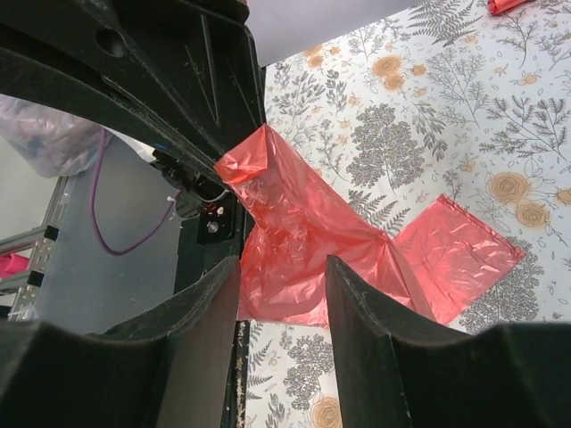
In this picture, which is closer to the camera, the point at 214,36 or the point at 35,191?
the point at 214,36

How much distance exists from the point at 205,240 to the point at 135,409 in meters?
0.527

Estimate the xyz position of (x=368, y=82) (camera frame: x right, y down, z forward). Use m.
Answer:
(0.132, -0.218, 0.561)

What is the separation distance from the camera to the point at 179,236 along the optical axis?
1.985ft

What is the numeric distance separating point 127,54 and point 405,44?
1.831ft

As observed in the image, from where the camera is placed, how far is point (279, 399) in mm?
412

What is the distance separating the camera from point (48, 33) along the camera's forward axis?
0.108 metres

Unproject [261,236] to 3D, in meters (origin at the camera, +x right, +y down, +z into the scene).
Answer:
(-0.010, 0.008, 0.148)

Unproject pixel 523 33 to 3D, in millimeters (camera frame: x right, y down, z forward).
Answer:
(324, -252, 473)

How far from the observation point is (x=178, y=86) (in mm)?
133

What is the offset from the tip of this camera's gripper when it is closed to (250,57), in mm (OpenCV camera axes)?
(-14, -90, 4)

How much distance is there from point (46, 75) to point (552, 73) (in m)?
0.533

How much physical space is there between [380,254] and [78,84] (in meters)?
0.143

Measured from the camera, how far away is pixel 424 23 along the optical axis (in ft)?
1.842

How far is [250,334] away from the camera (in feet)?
1.526

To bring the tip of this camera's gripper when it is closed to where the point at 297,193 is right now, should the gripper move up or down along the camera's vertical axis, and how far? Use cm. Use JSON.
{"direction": "up", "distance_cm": 2.9}

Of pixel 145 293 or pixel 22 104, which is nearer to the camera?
pixel 145 293

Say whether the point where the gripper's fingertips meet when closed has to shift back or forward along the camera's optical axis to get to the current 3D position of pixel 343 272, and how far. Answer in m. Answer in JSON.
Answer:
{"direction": "back", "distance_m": 0.030}

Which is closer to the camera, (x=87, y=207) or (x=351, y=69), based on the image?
(x=351, y=69)

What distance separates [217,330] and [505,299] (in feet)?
1.166

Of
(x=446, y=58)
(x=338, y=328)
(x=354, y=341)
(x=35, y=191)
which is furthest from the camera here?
(x=35, y=191)

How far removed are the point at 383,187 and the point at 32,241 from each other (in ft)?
2.582

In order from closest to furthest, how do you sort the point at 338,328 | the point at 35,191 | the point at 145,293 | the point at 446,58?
the point at 338,328, the point at 446,58, the point at 145,293, the point at 35,191

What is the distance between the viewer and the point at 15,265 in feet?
2.580

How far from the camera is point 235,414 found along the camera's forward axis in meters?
0.434

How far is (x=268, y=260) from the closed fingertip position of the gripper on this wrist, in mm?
7

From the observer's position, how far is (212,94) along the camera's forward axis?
5.41 inches
